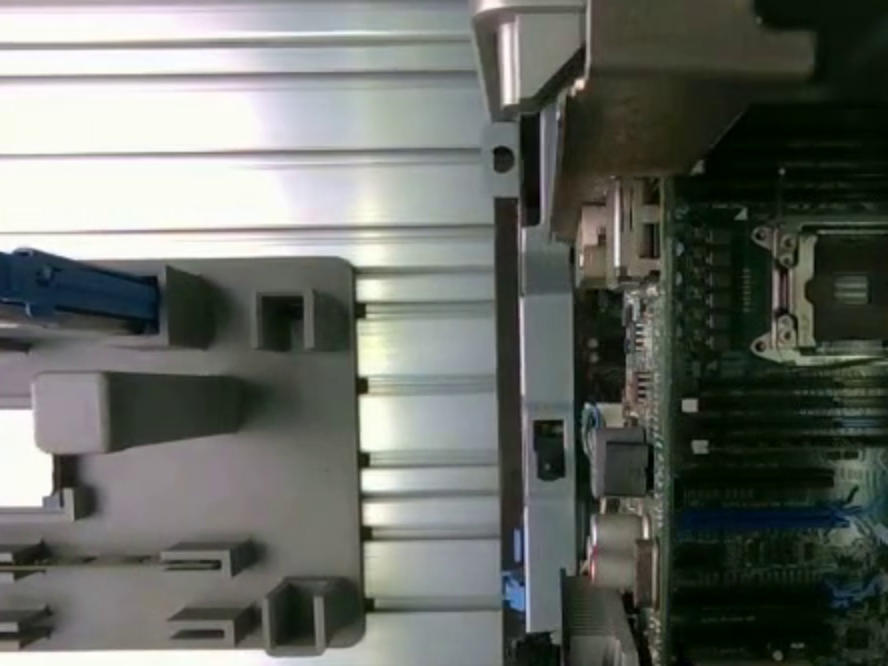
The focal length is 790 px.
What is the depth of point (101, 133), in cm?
40.9
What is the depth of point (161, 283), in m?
0.372
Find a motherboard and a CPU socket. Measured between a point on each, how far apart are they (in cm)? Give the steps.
Motherboard: pixel (875, 343), depth ≈ 40.1 cm
CPU socket: pixel (853, 281), depth ≈ 39.8 cm
Offset in the image plane ≈ 3.3 cm
Depth offset = 40.1 - 39.8 = 0.3 cm
Distance = √(offset in the image plane² + depth offset²) = √(3.3² + 0.3²) = 3.3 cm
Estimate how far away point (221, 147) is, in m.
0.409
